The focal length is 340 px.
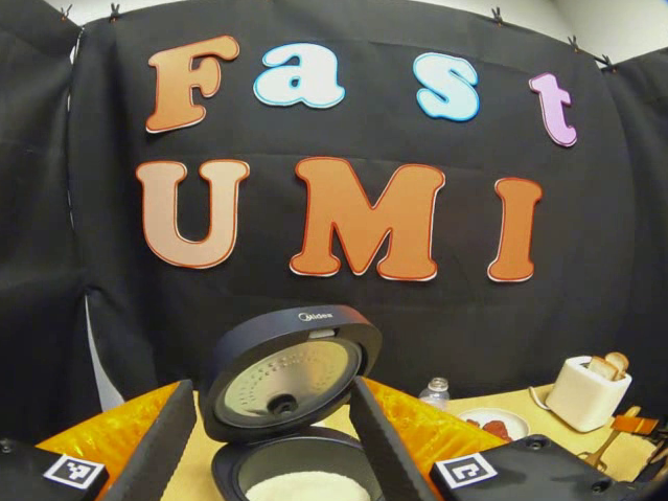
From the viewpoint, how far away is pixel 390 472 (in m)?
0.088

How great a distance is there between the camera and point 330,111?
766mm

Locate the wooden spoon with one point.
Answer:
(609, 443)

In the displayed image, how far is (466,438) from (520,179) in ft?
2.998

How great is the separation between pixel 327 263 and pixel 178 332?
47.7 cm

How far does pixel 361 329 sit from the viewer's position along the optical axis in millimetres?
366

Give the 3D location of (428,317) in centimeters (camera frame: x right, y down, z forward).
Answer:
(24.8, 19.3, 82.9)

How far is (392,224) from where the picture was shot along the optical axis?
79.4 cm

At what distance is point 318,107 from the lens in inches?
30.07

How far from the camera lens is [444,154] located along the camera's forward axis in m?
0.792

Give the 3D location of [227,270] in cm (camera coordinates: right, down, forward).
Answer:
(-26.3, 5.7, 79.9)

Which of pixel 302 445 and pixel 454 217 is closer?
pixel 302 445

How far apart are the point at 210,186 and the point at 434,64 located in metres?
0.722

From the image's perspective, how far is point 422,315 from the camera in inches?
32.57

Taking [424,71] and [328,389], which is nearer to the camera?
[328,389]

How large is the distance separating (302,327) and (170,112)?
0.759 metres

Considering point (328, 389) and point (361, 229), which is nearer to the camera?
point (328, 389)

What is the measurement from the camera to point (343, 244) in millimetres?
790
